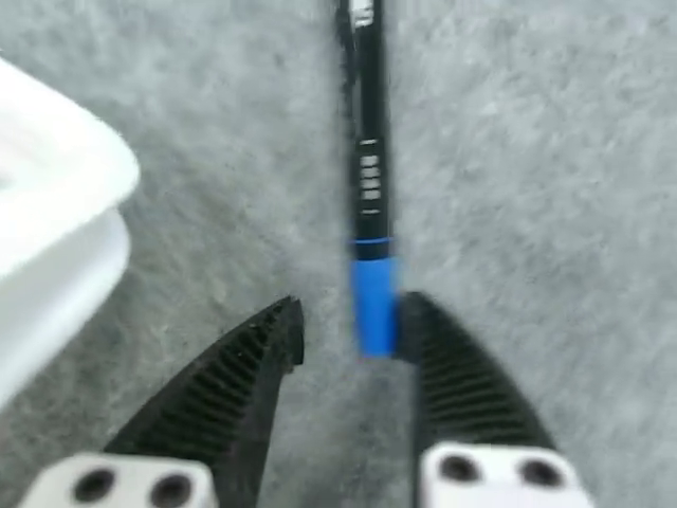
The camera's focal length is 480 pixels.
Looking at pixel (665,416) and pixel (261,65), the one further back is pixel (665,416).
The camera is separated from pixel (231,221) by 11 cm.
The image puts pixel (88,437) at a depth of 11 cm.
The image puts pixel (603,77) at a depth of 12 cm.
